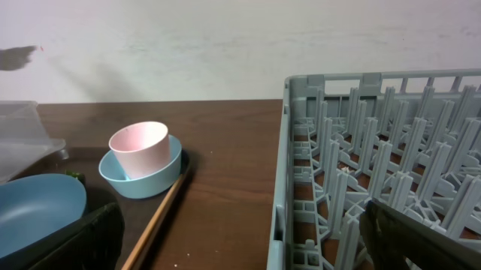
Operator: To narrow the gripper's gap from the light-blue bowl at (146, 187), is a move to the left or to the right needed?
Robot: left
Operator: is the robot's hand on the left or right of the brown tray at (144, 212) in this shot?
Robot: right
